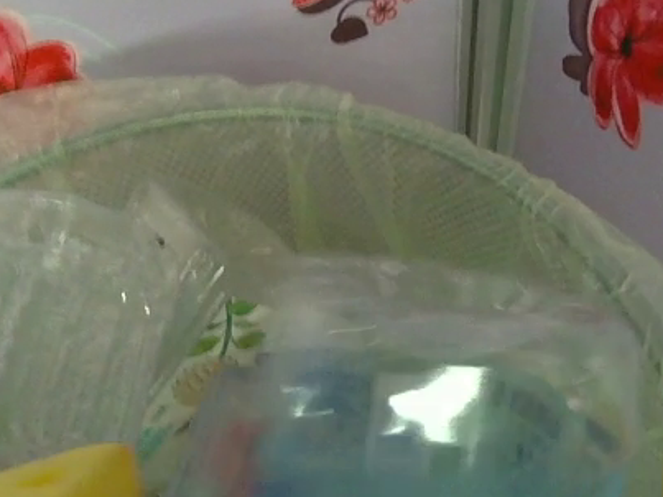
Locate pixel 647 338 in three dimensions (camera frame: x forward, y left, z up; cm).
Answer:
(16.8, -8.6, -2.4)

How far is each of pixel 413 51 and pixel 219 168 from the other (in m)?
0.22

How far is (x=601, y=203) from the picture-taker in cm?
39.5

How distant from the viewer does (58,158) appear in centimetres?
22.6

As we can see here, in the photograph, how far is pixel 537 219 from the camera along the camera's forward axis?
0.19 m

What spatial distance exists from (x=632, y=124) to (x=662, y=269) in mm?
192

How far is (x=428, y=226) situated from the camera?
0.759ft

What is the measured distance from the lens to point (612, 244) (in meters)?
0.18

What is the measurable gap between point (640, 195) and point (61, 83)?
0.32 meters

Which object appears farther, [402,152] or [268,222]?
[268,222]

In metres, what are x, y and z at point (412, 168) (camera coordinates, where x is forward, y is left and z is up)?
(0.217, -0.028, 0.027)

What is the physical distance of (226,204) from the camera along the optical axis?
0.836 ft

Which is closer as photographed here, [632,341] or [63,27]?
[632,341]

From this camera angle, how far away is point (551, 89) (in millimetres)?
394

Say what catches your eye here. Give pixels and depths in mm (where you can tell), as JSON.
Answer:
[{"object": "crumpled clear bottle", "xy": [25, 318]}, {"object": "bin", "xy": [517, 209], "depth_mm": 197}, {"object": "clear bag", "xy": [338, 175]}]

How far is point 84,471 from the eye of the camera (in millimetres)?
85

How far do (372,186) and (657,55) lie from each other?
17.5cm
